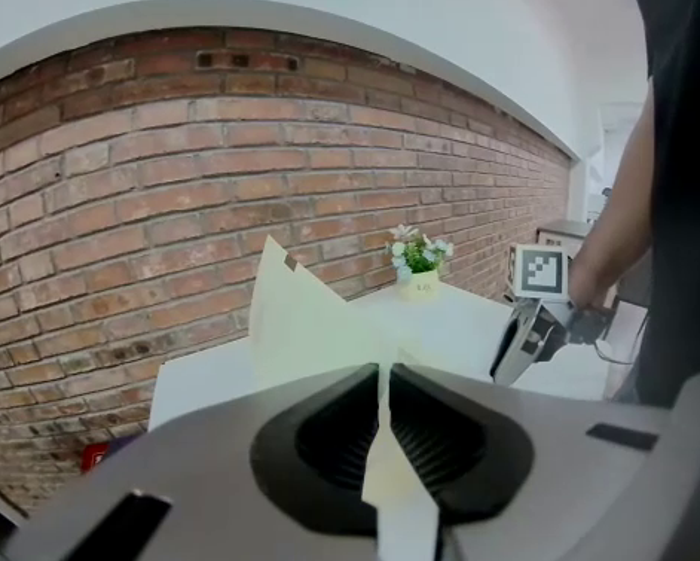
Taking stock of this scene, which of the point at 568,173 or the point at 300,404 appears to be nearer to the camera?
the point at 300,404

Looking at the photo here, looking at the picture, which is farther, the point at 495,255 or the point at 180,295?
the point at 495,255

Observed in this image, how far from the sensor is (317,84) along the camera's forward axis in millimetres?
428

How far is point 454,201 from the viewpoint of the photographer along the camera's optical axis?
77.8cm

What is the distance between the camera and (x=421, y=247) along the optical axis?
0.571 metres

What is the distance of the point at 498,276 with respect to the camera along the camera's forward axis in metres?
1.157

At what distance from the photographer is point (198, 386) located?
392 millimetres

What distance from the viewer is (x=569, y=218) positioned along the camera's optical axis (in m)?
1.897

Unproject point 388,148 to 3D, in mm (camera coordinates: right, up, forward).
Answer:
(107, 385, 577)

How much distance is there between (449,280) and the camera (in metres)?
0.894

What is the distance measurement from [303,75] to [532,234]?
176.4cm

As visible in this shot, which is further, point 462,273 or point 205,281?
point 462,273

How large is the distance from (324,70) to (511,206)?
3.913ft

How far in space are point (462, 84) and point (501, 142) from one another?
19.47 inches

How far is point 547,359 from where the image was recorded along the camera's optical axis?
0.254 m

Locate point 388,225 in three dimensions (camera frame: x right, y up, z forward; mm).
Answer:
(116, 167, 656)

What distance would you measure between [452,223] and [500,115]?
68.8 cm

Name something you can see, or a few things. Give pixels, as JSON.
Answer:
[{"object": "brick wall", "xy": [119, 204]}]
